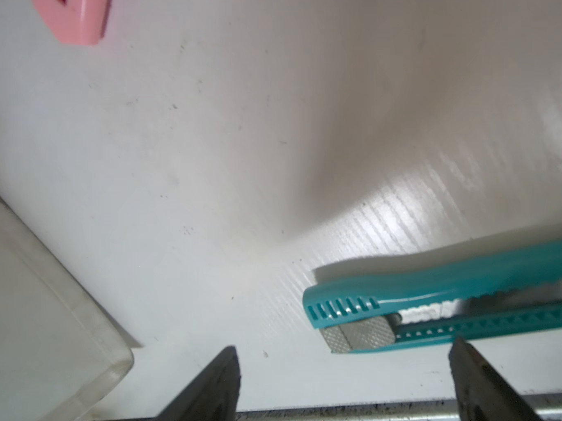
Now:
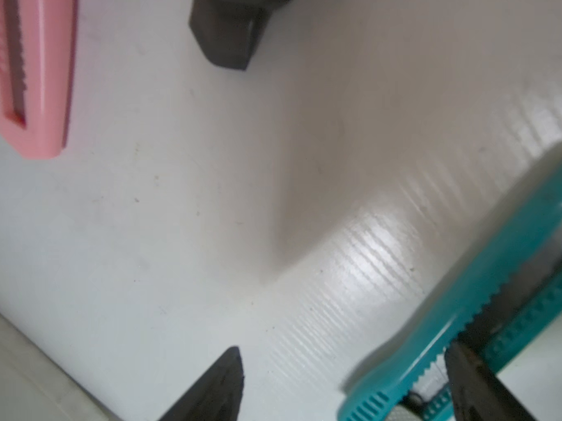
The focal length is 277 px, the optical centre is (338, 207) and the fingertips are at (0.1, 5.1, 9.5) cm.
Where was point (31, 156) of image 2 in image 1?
[68, 41]
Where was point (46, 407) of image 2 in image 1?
[61, 313]
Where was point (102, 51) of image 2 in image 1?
out of view
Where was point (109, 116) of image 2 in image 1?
[156, 3]
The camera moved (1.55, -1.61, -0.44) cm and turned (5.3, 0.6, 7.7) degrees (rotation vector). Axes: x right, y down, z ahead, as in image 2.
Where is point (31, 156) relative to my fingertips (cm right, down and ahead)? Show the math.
In image 1: (68, 41)
Lens distortion: small, but non-square pixels can throw off triangulation
Depth by eye: about 11.4 cm
Right of the camera: about -12.7 cm
Down from the camera: about -1.9 cm
Offset = (right, down, depth) - fingertips = (-12.7, -1.9, 11.4) - (0.1, 5.1, 9.5) = (-12.8, -7.0, 1.9) cm
Would closing now pinch that exact spot? no
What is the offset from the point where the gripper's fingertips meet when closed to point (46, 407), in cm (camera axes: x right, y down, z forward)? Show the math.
In image 1: (61, 313)
Lens distortion: small, but non-square pixels can throw off triangulation
Depth by eye: about 21.1 cm
Right of the camera: about -22.4 cm
Down from the camera: about 14.3 cm
Offset = (right, down, depth) - fingertips = (-22.4, 14.3, 21.1) - (0.1, 5.1, 9.5) = (-22.5, 9.2, 11.6) cm
Would closing now pinch that exact spot? no
